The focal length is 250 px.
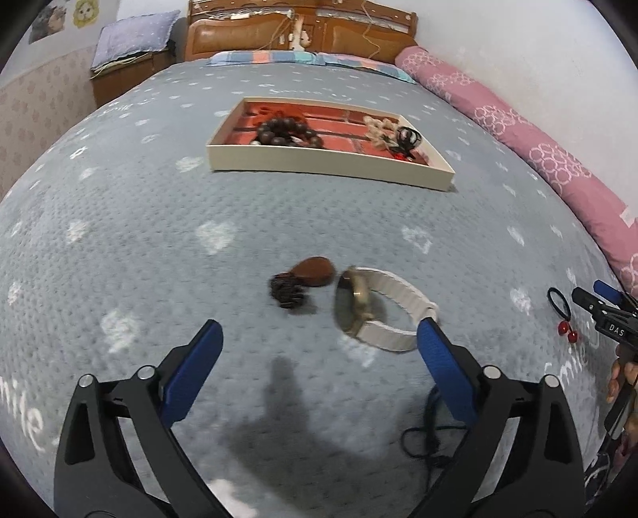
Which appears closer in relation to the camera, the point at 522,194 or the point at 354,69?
the point at 522,194

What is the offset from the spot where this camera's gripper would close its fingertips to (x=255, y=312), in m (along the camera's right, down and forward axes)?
(-0.045, 0.007, 0.038)

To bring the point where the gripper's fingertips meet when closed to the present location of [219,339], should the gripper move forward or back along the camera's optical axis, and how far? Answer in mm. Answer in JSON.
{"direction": "back", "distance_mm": 24}

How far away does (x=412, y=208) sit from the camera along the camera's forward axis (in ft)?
0.91

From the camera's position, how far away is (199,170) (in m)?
0.27

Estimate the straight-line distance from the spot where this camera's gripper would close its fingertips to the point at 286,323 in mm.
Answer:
45

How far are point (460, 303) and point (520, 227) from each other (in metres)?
0.24

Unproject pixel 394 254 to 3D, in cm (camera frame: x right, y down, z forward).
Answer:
(7.1, 0.1, 22.4)

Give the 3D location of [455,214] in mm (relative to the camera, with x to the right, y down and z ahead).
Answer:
(179, -52, 287)

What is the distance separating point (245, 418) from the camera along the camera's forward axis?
0.12 meters

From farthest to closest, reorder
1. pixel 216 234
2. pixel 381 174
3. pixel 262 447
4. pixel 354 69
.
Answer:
pixel 354 69 → pixel 381 174 → pixel 216 234 → pixel 262 447

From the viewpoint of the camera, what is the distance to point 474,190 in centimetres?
34.4

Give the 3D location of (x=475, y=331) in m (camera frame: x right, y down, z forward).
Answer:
(0.136, 0.067, 0.176)

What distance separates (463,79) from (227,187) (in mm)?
1485

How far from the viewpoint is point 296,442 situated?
0.11 metres

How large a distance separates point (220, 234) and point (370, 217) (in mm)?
151

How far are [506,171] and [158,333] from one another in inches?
27.80

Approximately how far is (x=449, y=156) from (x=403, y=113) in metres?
0.27

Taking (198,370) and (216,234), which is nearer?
(198,370)

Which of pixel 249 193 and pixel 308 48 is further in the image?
pixel 308 48

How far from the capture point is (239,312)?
16.6 cm

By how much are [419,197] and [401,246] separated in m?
0.11

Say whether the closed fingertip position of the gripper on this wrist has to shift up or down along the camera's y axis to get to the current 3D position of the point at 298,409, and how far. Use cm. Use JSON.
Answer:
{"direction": "down", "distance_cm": 5.9}

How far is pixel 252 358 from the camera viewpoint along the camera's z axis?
0.15 meters

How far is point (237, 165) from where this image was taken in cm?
27.3

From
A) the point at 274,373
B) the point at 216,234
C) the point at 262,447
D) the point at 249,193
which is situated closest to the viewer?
the point at 262,447

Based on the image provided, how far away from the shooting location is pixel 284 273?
188 millimetres
